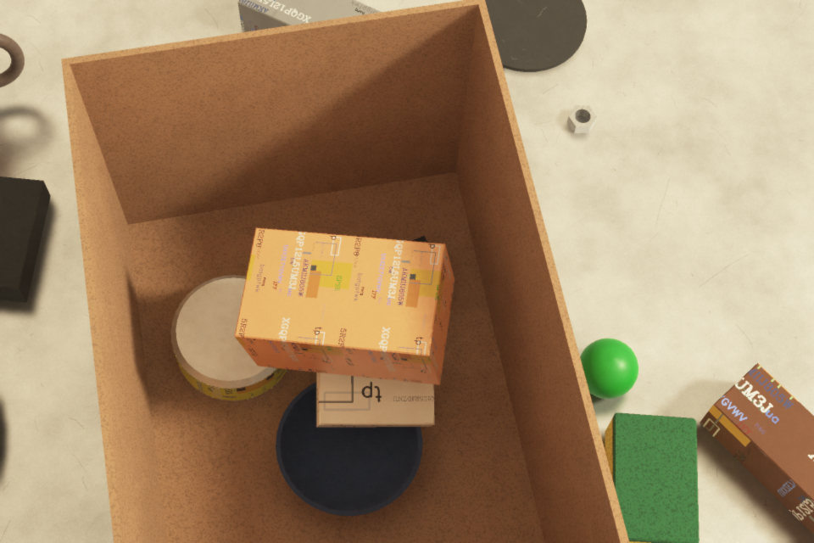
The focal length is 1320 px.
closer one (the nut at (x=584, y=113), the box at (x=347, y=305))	The box.
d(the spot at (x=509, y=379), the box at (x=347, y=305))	17.2 centimetres.
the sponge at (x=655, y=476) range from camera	88.6 centimetres.
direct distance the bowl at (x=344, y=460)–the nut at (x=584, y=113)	33.7 centimetres.
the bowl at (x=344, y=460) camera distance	91.7 centimetres.
